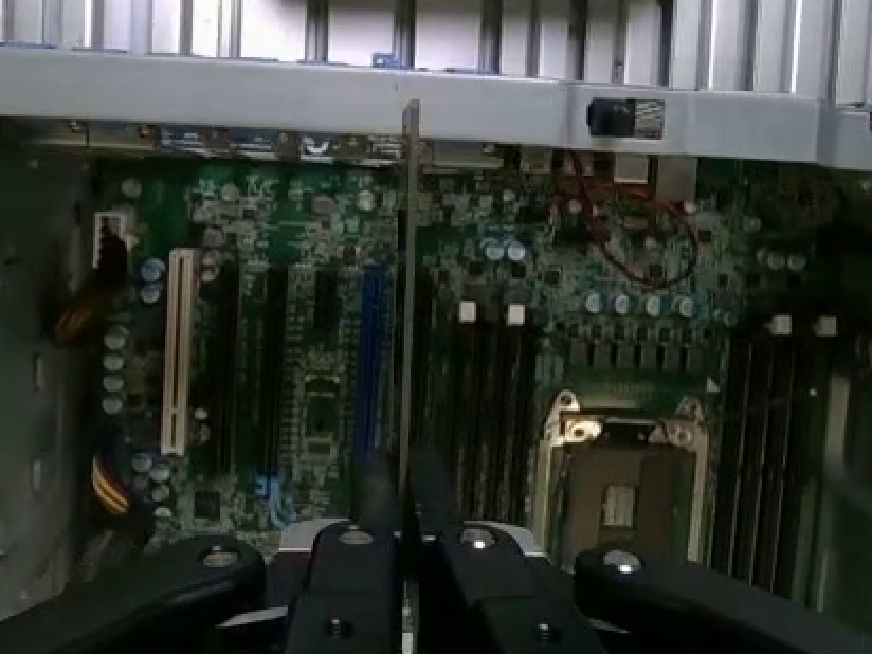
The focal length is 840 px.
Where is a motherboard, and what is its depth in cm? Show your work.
Position in the image: (587, 295)
Opposite edges: (103, 343), (729, 361)
Apparent size = sqrt((729 - 103)^2 + (361 - 343)^2) = 626 px
True size ≈ 27.5 cm
Depth = focal length * true size / apparent size = 840 * 27.5 / 626 = 36.9 cm
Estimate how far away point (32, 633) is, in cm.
8.4
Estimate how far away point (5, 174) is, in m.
0.26
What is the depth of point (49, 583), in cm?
33.0
